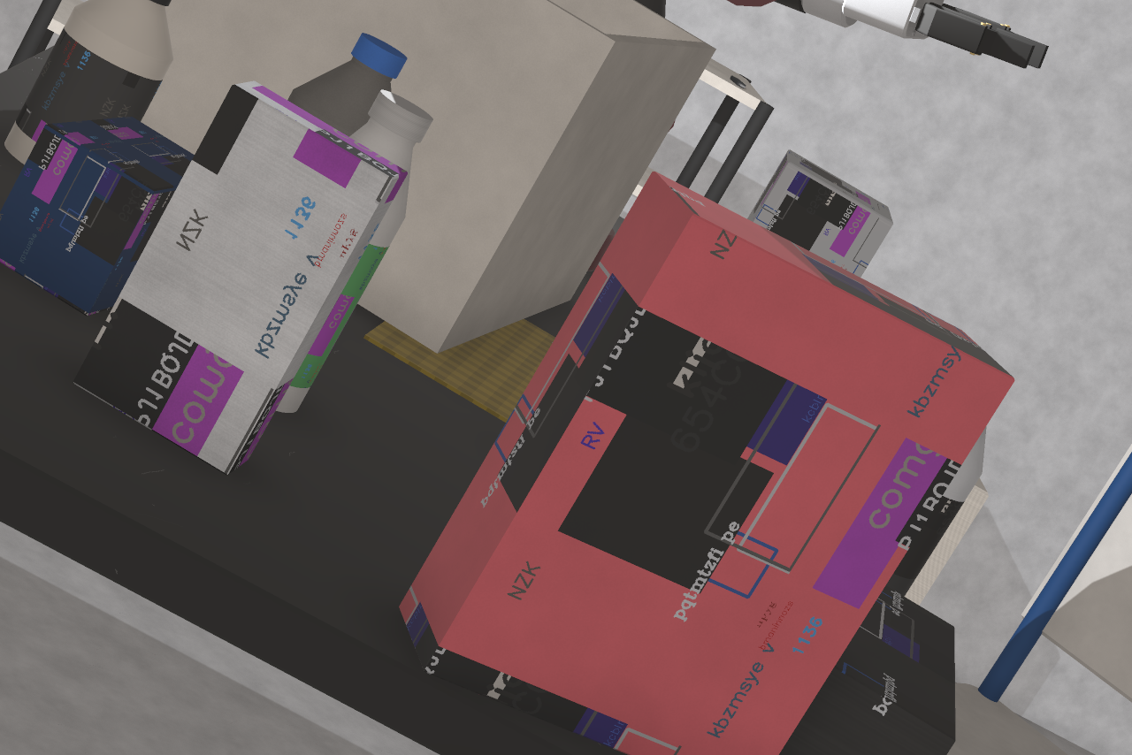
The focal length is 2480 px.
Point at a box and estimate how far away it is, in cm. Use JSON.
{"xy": [886, 688], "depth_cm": 111.0}
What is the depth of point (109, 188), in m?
1.217
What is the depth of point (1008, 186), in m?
4.653
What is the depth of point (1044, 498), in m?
4.834
